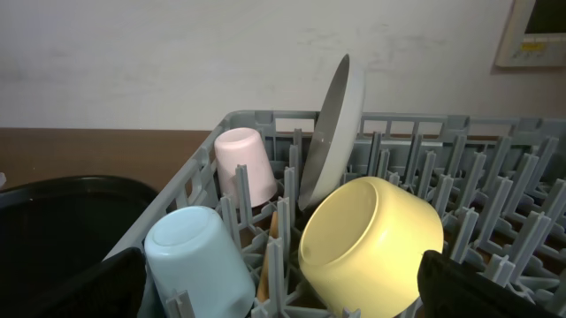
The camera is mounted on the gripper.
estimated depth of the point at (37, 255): 32 cm
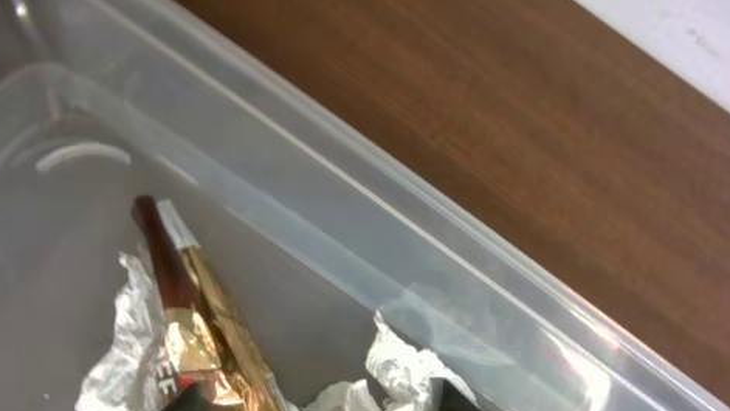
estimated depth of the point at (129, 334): 19 cm
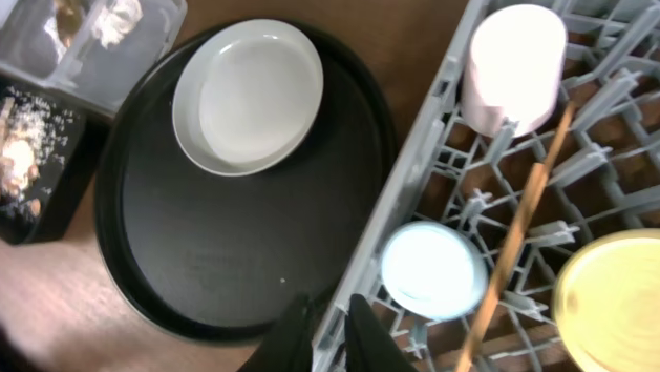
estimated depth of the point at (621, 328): 19 cm
